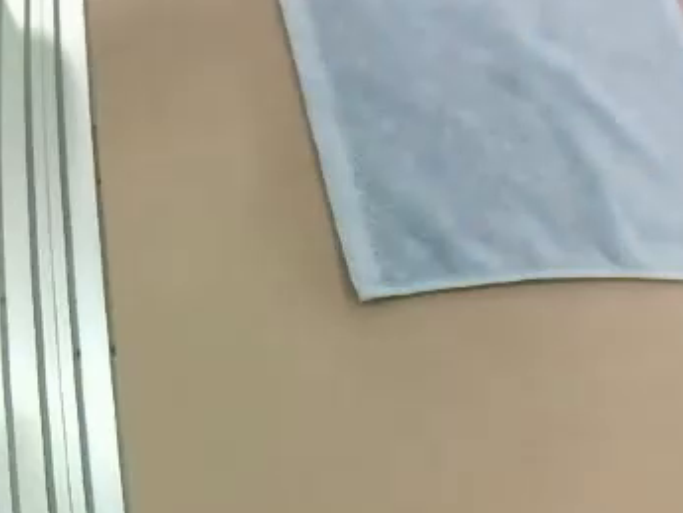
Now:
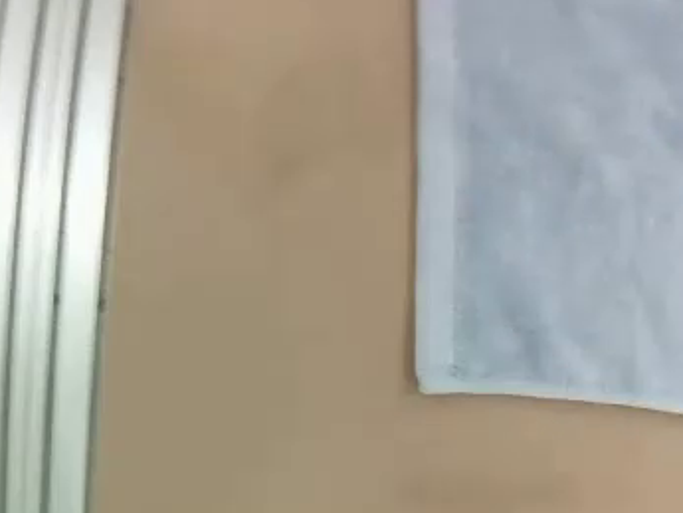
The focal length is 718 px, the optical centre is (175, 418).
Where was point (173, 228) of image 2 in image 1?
[150, 227]
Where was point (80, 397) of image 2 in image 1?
[106, 424]
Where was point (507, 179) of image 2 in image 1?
[386, 142]
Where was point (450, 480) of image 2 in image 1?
[406, 364]
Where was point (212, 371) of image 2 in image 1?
[198, 320]
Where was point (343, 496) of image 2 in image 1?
[323, 394]
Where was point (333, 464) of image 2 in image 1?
[308, 370]
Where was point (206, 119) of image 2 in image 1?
[160, 152]
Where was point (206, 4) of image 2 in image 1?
[146, 79]
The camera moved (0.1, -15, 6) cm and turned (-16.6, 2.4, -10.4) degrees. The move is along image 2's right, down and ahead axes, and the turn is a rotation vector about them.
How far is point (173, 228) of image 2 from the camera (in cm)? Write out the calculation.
Match in image 1: (150, 227)
Lens distortion: small
With the camera's turn undone = (150, 227) rotated by (16.6, -2.4, 10.4) degrees = (175, -26)
Disparity in y = -26 - 228 = -254 px
Pixels from centre = -26 - 418 = -444 px
Depth = (focal length * move down - pixels from centre * move ahead) / disparity = (718 * (-15) - (-444) * 6) / (-254) = (-10770 - (-2664)) / (-254) = -8106 / (-254) = 31.9 cm
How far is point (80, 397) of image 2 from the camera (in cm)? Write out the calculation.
Match in image 1: (106, 424)
Lens distortion: small
With the camera's turn undone = (106, 424) rotated by (16.6, -2.4, 10.4) degrees = (91, 195)
Disparity in y = 195 - 397 = -202 px
Pixels from centre = 195 - 418 = -223 px
Depth = (focal length * move down - pixels from centre * move ahead) / disparity = (718 * (-15) - (-223) * 6) / (-202) = (-10770 - (-1338)) / (-202) = -9432 / (-202) = 46.7 cm
